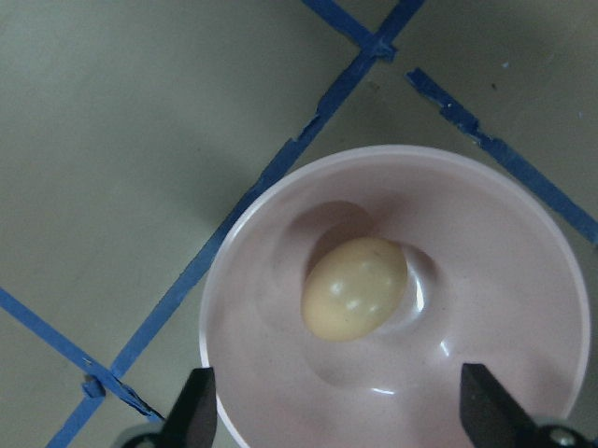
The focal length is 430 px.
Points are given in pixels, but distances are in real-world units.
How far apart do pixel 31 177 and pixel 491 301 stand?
0.245 metres

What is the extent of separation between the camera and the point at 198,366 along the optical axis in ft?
0.797

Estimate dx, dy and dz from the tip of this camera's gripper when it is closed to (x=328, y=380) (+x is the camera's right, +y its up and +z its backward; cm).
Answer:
(0.1, -2.3, -6.3)

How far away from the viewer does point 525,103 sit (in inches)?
8.49

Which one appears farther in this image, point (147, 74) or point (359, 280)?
point (147, 74)

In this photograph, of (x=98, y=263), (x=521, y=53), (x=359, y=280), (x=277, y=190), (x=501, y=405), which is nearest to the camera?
(x=501, y=405)

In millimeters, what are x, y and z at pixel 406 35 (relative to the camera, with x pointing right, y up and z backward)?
(51, 93, -214)

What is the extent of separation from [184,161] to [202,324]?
0.098m

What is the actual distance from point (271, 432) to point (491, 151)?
0.171 m

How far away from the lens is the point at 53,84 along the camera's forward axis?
0.226m

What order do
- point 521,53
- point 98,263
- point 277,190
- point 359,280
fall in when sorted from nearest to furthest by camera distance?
point 277,190 < point 359,280 < point 521,53 < point 98,263

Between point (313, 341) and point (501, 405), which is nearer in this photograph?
point (501, 405)

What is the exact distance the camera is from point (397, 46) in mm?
215

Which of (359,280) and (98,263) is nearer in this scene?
(359,280)

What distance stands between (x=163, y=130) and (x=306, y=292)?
113 millimetres

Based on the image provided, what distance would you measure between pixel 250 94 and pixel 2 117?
134mm

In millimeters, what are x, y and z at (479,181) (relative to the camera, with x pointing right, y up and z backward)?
(66, 15, -160)

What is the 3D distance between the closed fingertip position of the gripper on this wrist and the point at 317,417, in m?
0.058

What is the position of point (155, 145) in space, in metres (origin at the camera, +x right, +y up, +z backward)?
(-0.078, 0.041, -0.228)

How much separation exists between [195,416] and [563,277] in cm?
13.7

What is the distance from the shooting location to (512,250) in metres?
0.180

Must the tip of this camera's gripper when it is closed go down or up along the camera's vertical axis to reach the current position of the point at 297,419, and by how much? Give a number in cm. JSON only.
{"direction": "down", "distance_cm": 3.2}

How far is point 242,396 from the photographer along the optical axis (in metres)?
0.185

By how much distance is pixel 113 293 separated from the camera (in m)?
0.239

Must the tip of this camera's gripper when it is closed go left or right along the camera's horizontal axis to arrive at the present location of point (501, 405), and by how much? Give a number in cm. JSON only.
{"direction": "right", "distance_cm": 4.3}

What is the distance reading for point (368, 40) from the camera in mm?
216

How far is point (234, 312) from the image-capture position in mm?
191
